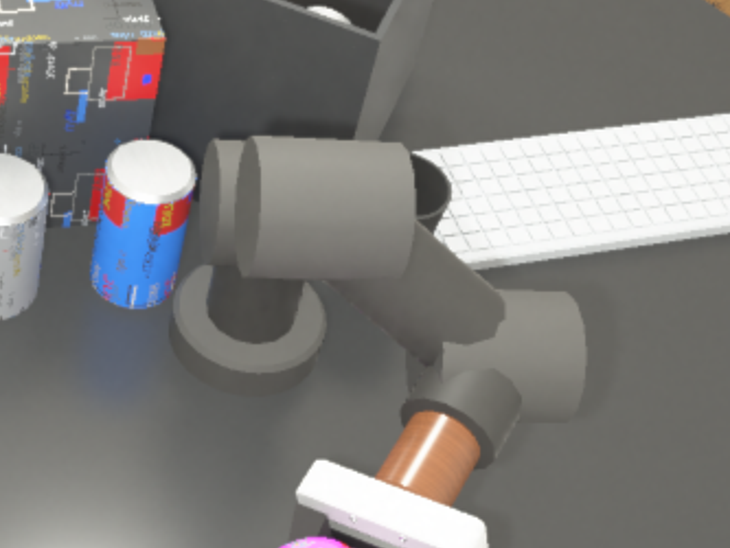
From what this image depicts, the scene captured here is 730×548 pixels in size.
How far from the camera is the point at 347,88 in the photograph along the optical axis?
1345 millimetres

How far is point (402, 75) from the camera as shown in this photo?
1.567 meters

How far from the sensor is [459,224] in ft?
4.888

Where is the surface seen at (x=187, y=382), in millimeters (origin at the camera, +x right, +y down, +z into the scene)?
(-131, 80, 1339)

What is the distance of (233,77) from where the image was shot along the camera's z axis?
137.1 cm

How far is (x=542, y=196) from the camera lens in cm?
153.5

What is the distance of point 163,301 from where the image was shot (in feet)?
4.537

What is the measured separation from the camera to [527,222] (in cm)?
150.9

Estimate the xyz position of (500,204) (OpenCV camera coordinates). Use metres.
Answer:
(0.113, -0.057, 1.517)

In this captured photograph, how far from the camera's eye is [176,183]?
130.4cm
